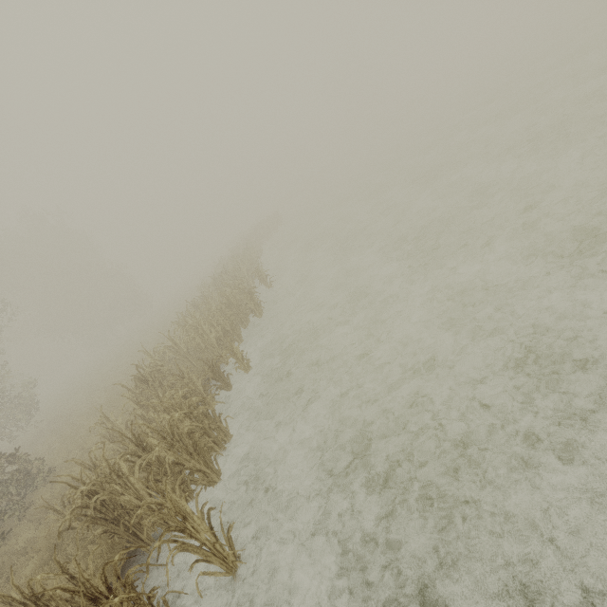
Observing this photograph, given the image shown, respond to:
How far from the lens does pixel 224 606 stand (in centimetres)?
401

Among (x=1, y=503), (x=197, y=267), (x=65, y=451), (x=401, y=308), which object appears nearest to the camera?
(x=401, y=308)

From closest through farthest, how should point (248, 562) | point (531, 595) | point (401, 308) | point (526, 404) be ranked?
point (531, 595)
point (526, 404)
point (248, 562)
point (401, 308)

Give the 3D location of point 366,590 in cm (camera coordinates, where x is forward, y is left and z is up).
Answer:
(336, -70, -317)

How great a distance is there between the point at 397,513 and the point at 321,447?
179cm

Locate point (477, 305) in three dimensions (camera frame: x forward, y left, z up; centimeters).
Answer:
(608, -349, -5)

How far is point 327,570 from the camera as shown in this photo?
147 inches

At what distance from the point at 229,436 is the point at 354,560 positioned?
382cm

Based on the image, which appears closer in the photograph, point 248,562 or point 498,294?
point 248,562

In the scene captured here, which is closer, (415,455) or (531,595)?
(531,595)

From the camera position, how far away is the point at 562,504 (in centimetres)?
306

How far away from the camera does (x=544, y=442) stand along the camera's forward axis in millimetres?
3568

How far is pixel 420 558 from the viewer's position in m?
3.34

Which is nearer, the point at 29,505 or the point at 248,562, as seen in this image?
the point at 248,562

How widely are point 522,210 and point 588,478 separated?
6.95 m

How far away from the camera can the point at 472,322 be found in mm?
5789

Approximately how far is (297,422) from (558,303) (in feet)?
16.8

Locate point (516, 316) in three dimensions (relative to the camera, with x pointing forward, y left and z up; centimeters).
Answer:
(528, -371, -22)

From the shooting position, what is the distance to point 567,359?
4160 mm

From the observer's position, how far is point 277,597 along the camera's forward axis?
378 centimetres
